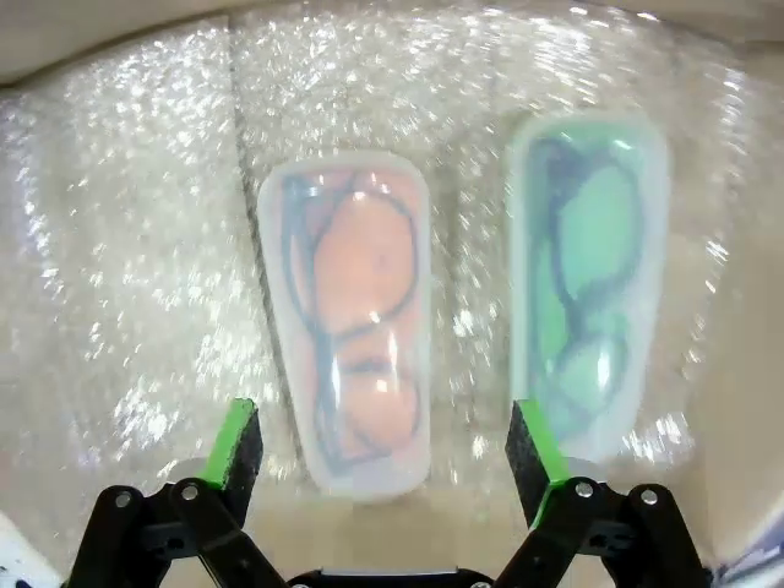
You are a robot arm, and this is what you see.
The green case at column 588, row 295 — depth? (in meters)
0.160 m

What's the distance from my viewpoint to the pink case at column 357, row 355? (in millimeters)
196 mm

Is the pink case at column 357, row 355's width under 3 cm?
No

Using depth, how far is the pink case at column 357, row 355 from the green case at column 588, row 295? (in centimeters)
10.2 cm

